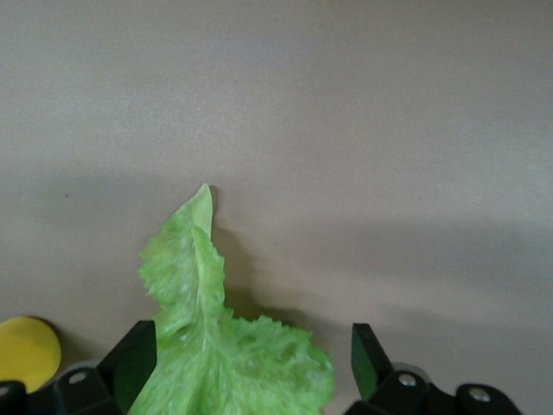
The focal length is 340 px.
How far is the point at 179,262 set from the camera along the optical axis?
0.195 metres

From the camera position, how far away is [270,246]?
0.199 m

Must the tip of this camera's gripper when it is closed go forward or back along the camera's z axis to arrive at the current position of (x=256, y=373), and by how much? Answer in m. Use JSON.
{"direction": "forward", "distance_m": 0.034}

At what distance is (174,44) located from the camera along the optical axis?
194 millimetres

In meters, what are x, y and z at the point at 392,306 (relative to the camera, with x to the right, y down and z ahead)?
(0.067, 0.057, 0.196)

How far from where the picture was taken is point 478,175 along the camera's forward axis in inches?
7.25

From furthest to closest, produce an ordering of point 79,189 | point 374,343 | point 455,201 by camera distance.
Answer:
point 79,189, point 455,201, point 374,343

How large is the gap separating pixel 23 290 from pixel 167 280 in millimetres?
106

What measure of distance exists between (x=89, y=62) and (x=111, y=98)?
0.026 metres

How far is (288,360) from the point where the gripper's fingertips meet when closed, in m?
0.046

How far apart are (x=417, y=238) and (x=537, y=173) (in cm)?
7.2

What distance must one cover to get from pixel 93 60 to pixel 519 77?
0.243 meters

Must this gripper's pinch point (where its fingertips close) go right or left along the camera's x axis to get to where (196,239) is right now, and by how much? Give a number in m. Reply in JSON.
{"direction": "left", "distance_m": 0.035}

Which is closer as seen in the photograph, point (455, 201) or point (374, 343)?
point (374, 343)

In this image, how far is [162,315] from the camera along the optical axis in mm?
202

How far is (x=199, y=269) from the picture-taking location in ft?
0.619

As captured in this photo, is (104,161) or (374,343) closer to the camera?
(374,343)

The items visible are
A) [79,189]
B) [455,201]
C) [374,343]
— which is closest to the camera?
[374,343]

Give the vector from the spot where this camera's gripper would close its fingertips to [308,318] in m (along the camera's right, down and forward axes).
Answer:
(0.029, 0.006, 0.038)

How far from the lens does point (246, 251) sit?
0.201m

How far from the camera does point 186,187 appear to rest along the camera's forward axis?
202 mm

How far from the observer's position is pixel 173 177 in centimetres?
20.2

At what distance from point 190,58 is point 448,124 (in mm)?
152

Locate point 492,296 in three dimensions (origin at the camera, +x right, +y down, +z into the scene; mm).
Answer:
(123, 50, 190)

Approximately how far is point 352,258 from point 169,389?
0.134m

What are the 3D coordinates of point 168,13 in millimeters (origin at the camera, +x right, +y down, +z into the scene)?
(-64, -114, 193)
